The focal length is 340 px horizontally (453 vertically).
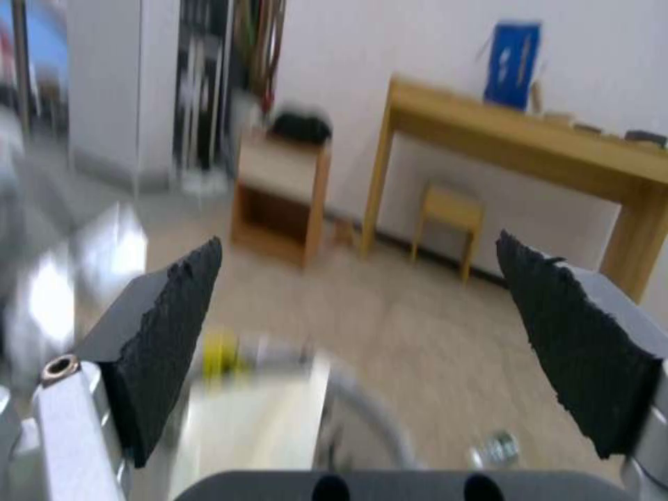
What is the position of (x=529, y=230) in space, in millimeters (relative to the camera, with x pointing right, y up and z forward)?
(1215, 95, 2099)

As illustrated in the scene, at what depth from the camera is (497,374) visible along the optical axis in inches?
53.45

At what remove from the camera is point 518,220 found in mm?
2111

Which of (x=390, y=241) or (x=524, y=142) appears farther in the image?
(x=390, y=241)

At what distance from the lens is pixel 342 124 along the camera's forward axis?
2.267 metres

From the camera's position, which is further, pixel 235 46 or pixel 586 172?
pixel 235 46

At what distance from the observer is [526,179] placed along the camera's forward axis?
2068 mm

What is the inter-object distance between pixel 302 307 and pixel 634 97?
78.35 inches

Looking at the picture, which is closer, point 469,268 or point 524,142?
point 524,142

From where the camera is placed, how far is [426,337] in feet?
4.910

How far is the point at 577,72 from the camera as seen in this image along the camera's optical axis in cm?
190.2

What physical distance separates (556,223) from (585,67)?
2.205 ft

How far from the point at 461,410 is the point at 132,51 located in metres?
1.890

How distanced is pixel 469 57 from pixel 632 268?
3.938 feet

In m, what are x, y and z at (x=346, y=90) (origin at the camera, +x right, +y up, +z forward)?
(0.082, 0.791, 2.228)

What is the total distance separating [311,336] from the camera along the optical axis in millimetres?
1335

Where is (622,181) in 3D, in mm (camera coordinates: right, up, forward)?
(1513, 272, 1769)

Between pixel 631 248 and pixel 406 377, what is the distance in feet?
4.470

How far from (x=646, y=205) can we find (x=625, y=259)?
8.48 inches

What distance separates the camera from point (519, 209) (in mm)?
2102

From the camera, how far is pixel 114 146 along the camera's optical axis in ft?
5.820
